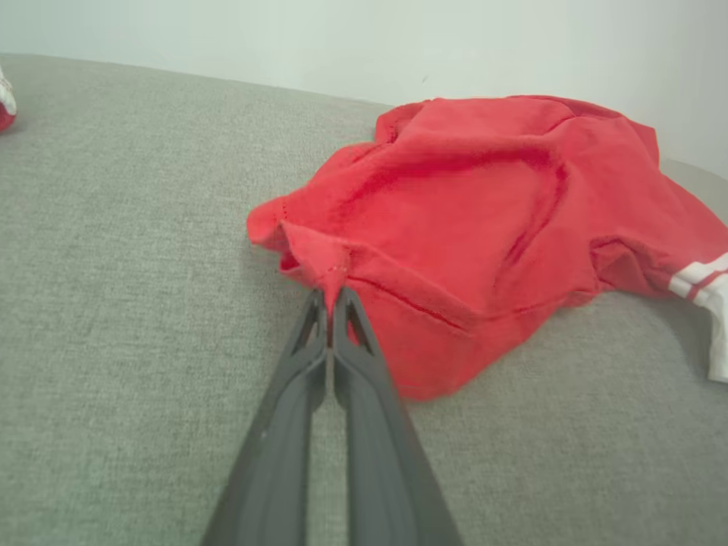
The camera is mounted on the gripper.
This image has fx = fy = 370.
The Euclidean distance from point (233, 296) to the red cloth seen at (492, 205) measures 15.1 cm.
Weighing point (145, 28) against point (174, 137) for camera distance, the nearer is point (174, 137).
The distance between the lens and point (233, 296) is 16.1 cm.
The distance from point (709, 134) to point (174, 137) is 92.8 cm.
The distance from the camera to the red cloth seen at (492, 205) comes out to 21.8 cm.
